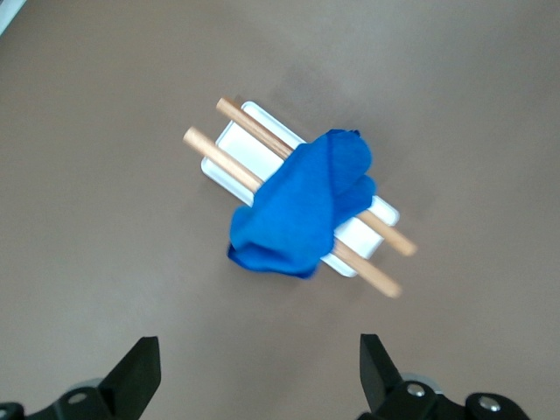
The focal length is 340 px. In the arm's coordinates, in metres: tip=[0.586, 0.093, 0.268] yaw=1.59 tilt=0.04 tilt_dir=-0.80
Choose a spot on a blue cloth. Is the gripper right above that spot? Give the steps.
Blue cloth: pixel (283, 235)
Spot straight below the gripper: (276, 259)
Offset right in the picture ~ 0.008 m
Offset up in the picture ~ 0.027 m
Picture right, in the arm's axes = (cos(yaw), sin(yaw)) = (cos(1.59), sin(1.59)) = (-0.019, 1.000)
Picture up, in the arm's axes = (-sin(yaw), cos(yaw)) = (-1.000, -0.019)
Move = offset right * picture right + offset up * picture up = 0.008 * (-0.019, 1.000) + 0.027 * (-1.000, -0.019) = (-0.027, 0.007) m
Target = tip + move = (0.586, 0.093) + (-0.027, 0.007) = (0.559, 0.100) m
Length of the move = sqrt((-0.027)**2 + 0.007**2) = 0.028 m
Lined up (within 0.02 m)? 0.028 >= 0.02, so no
